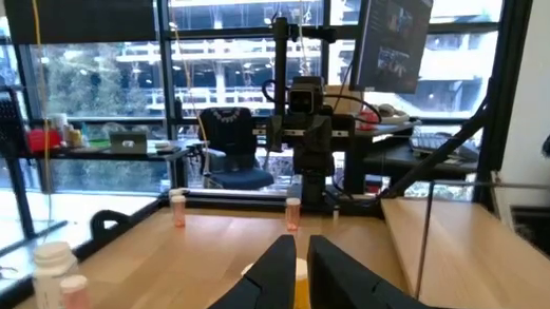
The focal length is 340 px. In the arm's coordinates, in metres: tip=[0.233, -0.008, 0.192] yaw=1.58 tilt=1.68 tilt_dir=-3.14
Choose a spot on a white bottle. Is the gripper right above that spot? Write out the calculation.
White bottle: at (55, 259)
Where the gripper would land: below the image
Error right in the image ≈ -0.266 m
Error up in the image ≈ 0.271 m
Image right, in the arm's axes = (cos(yaw), sin(yaw)) = (cos(1.58), sin(1.58)) = (-0.009, 1.000)
Image up, in the arm's axes = (-sin(yaw), cos(yaw)) = (-1.000, -0.009)
Move = error right × image right + error up × image up = -0.266 × (-0.009, 1.000) + 0.271 × (-1.000, -0.009) = (-0.269, -0.268) m
Target = tip + move = (0.233, -0.008) + (-0.269, -0.268) = (-0.036, -0.276) m
Length of the move = √((-0.269)² + (-0.268)²) = 0.380 m
Lined up (within 0.02 m)? 0.380 ≥ 0.02, so no
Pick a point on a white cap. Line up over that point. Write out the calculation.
White cap: at (74, 283)
Where the gripper would land: below the image
Error right in the image ≈ -0.227 m
Error up in the image ≈ 0.241 m
Image right, in the arm's axes = (cos(yaw), sin(yaw)) = (cos(1.58), sin(1.58)) = (-0.009, 1.000)
Image up, in the arm's axes = (-sin(yaw), cos(yaw)) = (-1.000, -0.009)
Move = error right × image right + error up × image up = -0.227 × (-0.009, 1.000) + 0.241 × (-1.000, -0.009) = (-0.239, -0.229) m
Target = tip + move = (0.233, -0.008) + (-0.239, -0.229) = (-0.006, -0.237) m
Length of the move = √((-0.239)² + (-0.229)²) = 0.331 m
Lined up before moving (within 0.02 m)? 0.331 ≥ 0.02, so no
